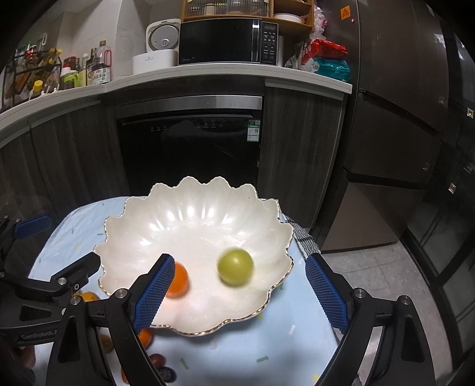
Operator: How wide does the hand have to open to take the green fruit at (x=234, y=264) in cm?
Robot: ~4.5 centimetres
